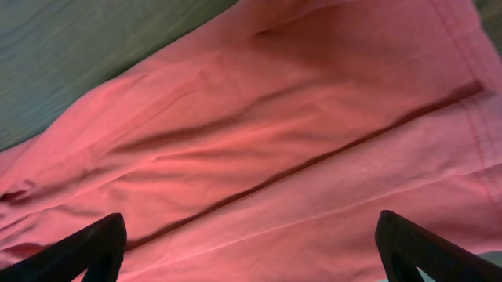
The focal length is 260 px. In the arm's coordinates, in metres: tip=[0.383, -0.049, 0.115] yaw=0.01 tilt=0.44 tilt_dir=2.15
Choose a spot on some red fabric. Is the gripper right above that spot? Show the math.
Red fabric: at (307, 118)
Going straight down, the gripper lands at: (285, 172)
Error right in the picture ≈ 0.017 m
Error up in the picture ≈ 0.046 m
Picture right, in the arm's axes = (cos(yaw), sin(yaw)) = (cos(0.01), sin(0.01)) = (1.000, 0.010)
Picture up, in the arm's axes = (-sin(yaw), cos(yaw)) = (-0.010, 1.000)
Move = error right · picture right + error up · picture up = 0.017 · (1.000, 0.010) + 0.046 · (-0.010, 1.000) = (0.017, 0.046) m
Target = tip + move = (0.383, -0.049) + (0.017, 0.046) = (0.400, -0.003) m
Distance to move = √(0.017² + 0.046²) = 0.049 m
Lined up (within 0.02 m)? 0.049 ≥ 0.02, so no
